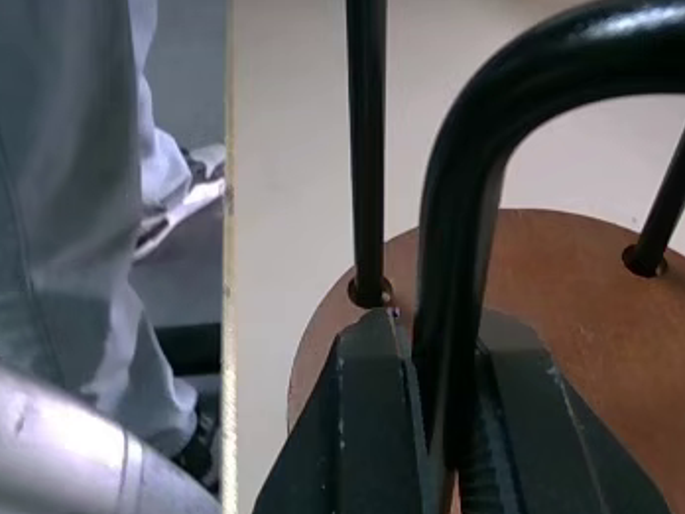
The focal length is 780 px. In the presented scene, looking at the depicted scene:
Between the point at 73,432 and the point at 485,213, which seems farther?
the point at 73,432

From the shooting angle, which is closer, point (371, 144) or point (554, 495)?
point (554, 495)

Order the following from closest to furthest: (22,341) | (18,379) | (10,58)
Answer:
(18,379), (10,58), (22,341)

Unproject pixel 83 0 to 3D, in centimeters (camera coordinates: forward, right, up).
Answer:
(56.6, -18.9, 18.8)

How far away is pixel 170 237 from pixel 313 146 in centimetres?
109.1

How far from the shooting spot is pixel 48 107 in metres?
0.595

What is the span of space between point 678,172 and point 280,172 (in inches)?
5.04

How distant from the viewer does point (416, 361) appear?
79mm

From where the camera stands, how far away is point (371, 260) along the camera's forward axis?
13.3cm

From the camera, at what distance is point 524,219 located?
17.1 centimetres

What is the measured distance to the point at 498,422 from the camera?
72 millimetres

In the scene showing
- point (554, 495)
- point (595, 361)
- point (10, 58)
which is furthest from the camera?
point (10, 58)

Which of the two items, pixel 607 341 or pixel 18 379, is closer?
pixel 607 341

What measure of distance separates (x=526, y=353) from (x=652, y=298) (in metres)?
0.086

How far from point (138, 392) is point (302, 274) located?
730 millimetres

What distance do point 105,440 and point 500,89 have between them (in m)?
0.380

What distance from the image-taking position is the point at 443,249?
0.227 feet

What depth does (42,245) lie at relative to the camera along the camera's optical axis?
0.685 metres

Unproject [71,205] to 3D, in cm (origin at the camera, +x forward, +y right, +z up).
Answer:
(67.1, -23.2, 4.4)

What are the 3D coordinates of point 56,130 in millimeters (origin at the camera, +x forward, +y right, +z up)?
(612, -225, 99)

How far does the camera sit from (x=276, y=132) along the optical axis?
246 mm

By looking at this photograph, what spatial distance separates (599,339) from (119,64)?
0.559 metres

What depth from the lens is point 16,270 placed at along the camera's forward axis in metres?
0.695
